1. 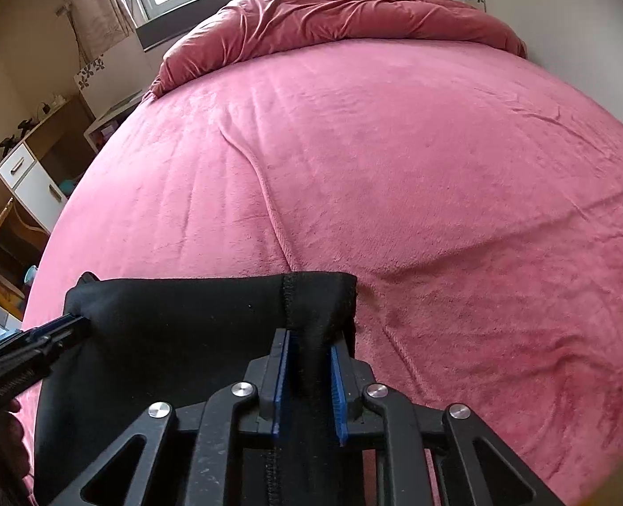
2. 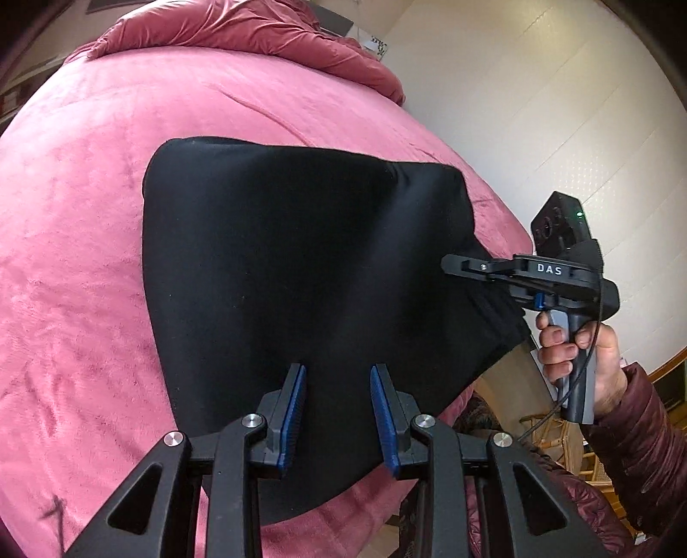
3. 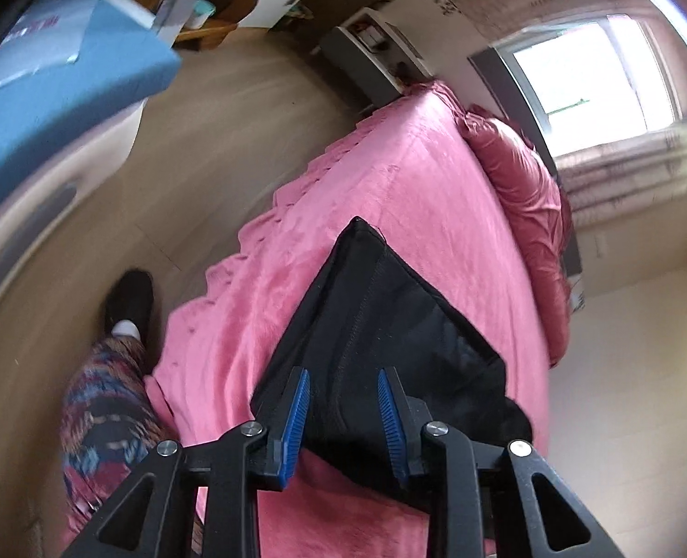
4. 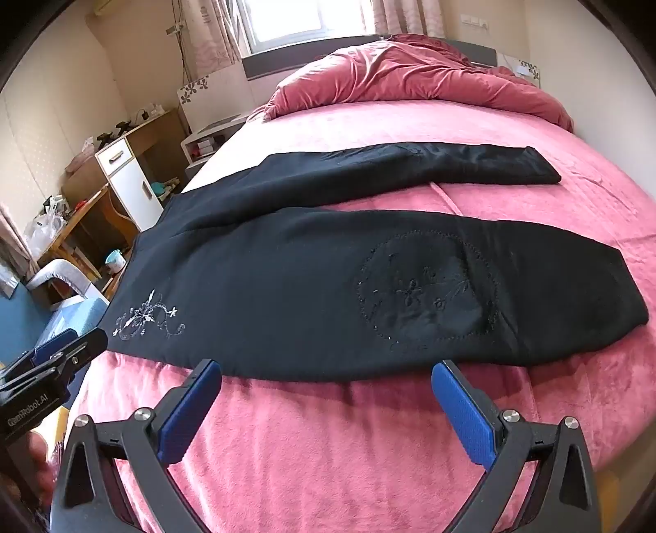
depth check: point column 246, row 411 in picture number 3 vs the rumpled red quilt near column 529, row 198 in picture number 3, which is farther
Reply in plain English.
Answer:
The rumpled red quilt near column 529, row 198 in picture number 3, I'd say.
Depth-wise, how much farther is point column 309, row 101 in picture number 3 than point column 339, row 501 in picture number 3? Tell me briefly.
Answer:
959 mm.
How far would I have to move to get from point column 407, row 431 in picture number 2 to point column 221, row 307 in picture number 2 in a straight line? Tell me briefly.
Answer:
110 mm
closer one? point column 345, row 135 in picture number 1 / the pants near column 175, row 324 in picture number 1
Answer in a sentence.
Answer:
The pants near column 175, row 324 in picture number 1 is nearer the lens.
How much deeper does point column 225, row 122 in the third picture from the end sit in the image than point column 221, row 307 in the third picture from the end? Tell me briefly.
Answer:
Looks like 170 mm.
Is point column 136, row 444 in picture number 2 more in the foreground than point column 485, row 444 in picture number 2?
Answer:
no
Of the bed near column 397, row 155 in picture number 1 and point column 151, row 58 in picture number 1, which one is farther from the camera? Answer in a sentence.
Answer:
I'd go with point column 151, row 58 in picture number 1.
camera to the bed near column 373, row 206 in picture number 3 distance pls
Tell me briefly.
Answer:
Somewhere near 340 mm.
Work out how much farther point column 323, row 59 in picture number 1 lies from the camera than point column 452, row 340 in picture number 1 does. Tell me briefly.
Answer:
Roughly 461 mm farther from the camera.
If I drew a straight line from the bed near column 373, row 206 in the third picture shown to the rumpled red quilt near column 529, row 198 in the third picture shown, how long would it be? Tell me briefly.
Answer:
Close to 1097 mm.
